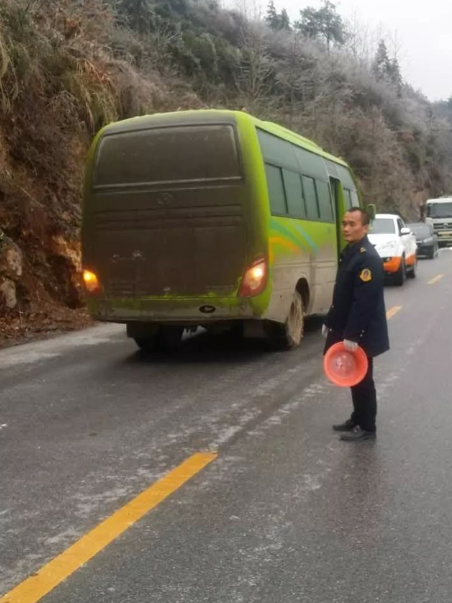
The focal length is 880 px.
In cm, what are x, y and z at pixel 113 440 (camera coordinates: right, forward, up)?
(-82, 655, -101)

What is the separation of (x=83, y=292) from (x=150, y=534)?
1140 cm

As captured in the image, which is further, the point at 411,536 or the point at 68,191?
the point at 68,191

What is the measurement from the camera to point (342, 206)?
48.1ft

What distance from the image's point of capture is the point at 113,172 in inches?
406

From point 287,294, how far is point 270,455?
4.81 metres

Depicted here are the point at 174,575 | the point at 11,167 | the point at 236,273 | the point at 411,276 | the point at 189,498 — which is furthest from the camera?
the point at 411,276

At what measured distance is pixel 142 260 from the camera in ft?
33.1

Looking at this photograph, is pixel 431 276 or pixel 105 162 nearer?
pixel 105 162

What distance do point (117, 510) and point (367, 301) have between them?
2.57m

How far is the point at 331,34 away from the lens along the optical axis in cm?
7526

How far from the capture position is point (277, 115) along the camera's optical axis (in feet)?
129

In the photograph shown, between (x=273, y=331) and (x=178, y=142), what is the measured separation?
261 centimetres

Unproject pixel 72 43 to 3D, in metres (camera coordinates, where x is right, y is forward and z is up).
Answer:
(-3.18, 17.95, 5.31)

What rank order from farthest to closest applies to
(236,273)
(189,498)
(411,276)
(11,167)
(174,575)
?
1. (411,276)
2. (11,167)
3. (236,273)
4. (189,498)
5. (174,575)

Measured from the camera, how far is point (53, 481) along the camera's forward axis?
18.1 ft

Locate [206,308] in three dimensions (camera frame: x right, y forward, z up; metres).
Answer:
(-0.21, 9.88, -0.07)

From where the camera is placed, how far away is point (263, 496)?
518 centimetres

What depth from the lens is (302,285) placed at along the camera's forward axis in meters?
11.7

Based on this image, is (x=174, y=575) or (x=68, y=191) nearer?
(x=174, y=575)

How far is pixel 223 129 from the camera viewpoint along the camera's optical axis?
10025 mm

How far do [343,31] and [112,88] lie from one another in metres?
61.0

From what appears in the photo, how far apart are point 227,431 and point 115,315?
372cm
